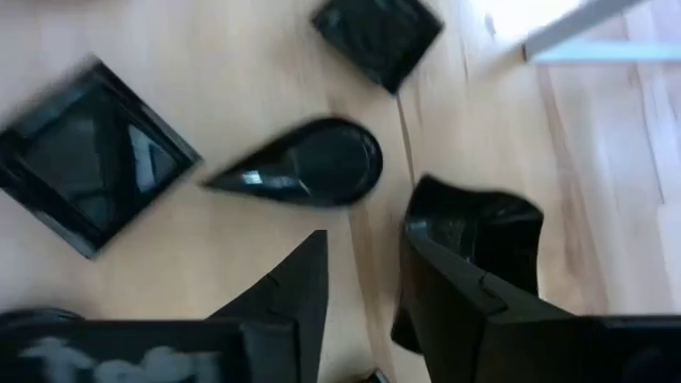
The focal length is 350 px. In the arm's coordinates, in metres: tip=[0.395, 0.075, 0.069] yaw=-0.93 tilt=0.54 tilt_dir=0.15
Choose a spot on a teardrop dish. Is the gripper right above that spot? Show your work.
Teardrop dish: at (308, 162)
Going straight down, the gripper lands at: (317, 239)
Error right in the picture ≈ -0.009 m
Error up in the picture ≈ 0.039 m
Picture right, in the arm's axes = (cos(yaw), sin(yaw)) = (cos(-0.93), sin(-0.93)) = (0.598, -0.802)
Picture up, in the arm's axes = (-sin(yaw), cos(yaw)) = (0.802, 0.598)
Move = error right * picture right + error up * picture up = -0.009 * (0.598, -0.802) + 0.039 * (0.802, 0.598) = (0.026, 0.031) m
Target = tip + move = (0.395, 0.075) + (0.026, 0.031) = (0.421, 0.106) m
Distance to move = sqrt(0.026^2 + 0.031^2) = 0.040 m
Lined up (within 0.02 m)? 0.040 >= 0.02, so no
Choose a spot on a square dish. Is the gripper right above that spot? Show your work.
Square dish: at (474, 238)
Going straight down, the gripper lands at: (317, 239)
Error right in the picture ≈ 0.085 m
Error up in the picture ≈ -0.001 m
Picture right, in the arm's axes = (cos(yaw), sin(yaw)) = (cos(-0.93), sin(-0.93)) = (0.598, -0.802)
Picture up, in the arm's axes = (-sin(yaw), cos(yaw)) = (0.802, 0.598)
Move = error right * picture right + error up * picture up = 0.085 * (0.598, -0.802) + (-0.001) * (0.802, 0.598) = (0.050, -0.069) m
Target = tip + move = (0.395, 0.075) + (0.050, -0.069) = (0.445, 0.006) m
Distance to move = sqrt(0.050^2 + (-0.069)^2) = 0.085 m
Lined up (within 0.02 m)? 0.085 >= 0.02, so no
